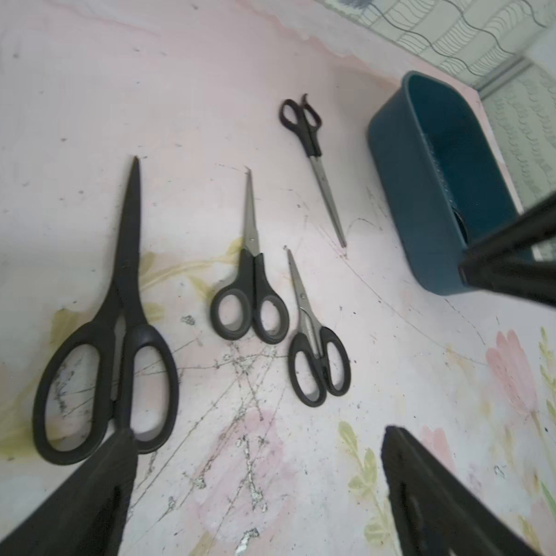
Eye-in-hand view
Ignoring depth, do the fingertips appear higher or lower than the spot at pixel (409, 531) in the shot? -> higher
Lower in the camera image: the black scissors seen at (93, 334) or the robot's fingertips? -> the robot's fingertips
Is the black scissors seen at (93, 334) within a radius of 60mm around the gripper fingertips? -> no
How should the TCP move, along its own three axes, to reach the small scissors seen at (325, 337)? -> right: 54mm / down: 73mm / forward: 143mm
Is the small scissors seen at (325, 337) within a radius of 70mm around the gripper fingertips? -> no
